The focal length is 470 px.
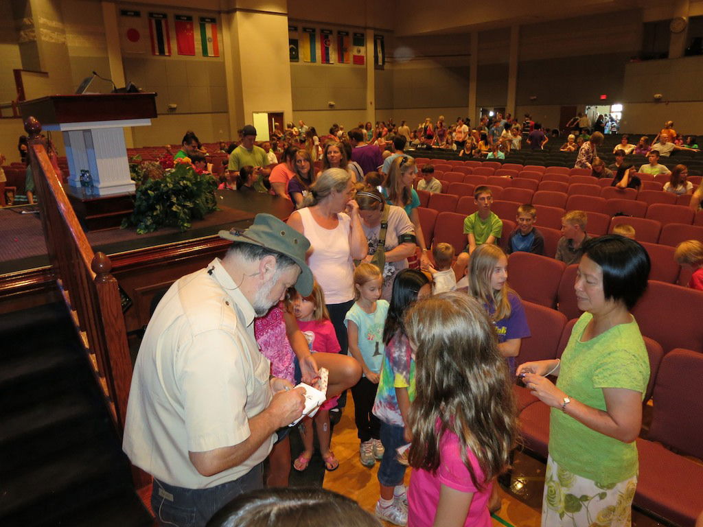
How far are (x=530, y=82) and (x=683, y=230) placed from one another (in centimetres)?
1943

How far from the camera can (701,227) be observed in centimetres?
512

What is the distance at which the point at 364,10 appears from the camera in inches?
863

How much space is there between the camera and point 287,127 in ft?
58.6

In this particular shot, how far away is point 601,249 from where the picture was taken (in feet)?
5.61

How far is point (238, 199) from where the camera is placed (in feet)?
15.9

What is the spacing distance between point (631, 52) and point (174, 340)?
23.3m

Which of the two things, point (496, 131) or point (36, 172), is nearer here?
point (36, 172)

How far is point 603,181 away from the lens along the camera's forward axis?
8414 mm

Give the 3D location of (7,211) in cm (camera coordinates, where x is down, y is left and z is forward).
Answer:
(-51, 338, 465)

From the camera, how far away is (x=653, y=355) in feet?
8.78

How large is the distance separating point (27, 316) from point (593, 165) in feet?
31.2

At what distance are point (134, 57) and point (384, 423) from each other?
17928mm

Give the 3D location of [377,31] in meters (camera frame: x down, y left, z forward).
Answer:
(-11.34, -1.29, 23.14)

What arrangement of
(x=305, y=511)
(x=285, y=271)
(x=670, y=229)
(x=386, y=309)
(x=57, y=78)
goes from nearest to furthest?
(x=305, y=511)
(x=285, y=271)
(x=386, y=309)
(x=670, y=229)
(x=57, y=78)

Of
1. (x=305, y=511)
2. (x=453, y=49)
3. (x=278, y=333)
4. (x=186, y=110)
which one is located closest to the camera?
(x=305, y=511)

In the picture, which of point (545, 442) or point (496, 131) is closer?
point (545, 442)

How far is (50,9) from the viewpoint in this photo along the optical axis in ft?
46.4

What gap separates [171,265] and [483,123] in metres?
17.4

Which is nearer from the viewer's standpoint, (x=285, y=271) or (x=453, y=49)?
(x=285, y=271)

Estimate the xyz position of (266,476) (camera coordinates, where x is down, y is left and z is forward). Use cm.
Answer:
(128, 51, 284)

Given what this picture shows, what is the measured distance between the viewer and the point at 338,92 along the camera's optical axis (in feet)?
73.4

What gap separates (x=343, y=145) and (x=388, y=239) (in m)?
2.59
